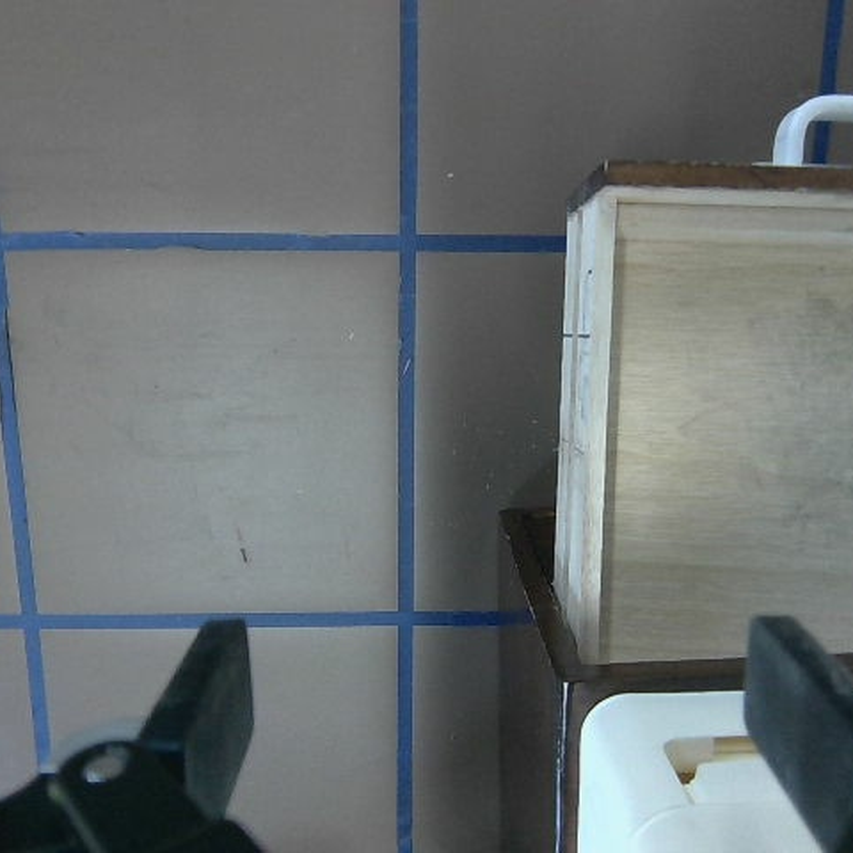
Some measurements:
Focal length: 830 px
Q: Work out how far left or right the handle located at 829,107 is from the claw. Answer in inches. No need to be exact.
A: 6in right
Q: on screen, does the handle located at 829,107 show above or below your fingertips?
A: above
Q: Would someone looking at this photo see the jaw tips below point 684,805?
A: no
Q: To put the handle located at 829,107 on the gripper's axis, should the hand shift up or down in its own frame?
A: up
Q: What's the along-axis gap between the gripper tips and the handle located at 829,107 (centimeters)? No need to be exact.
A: 21cm
